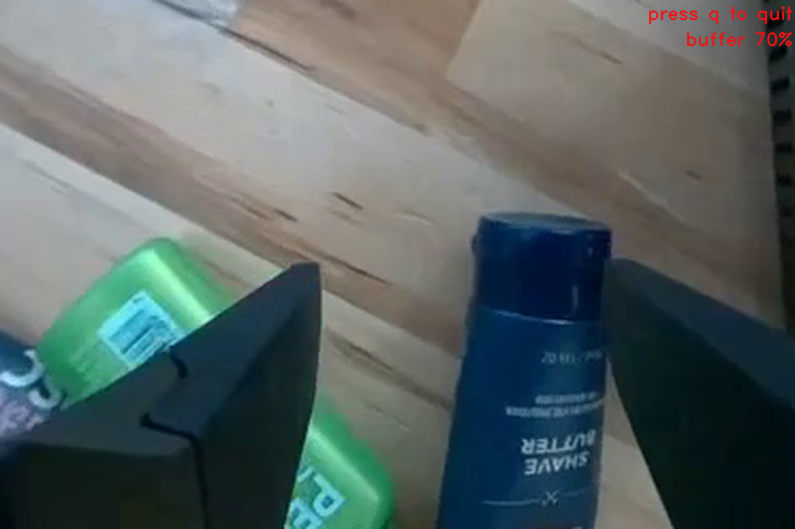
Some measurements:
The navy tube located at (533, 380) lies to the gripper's right.
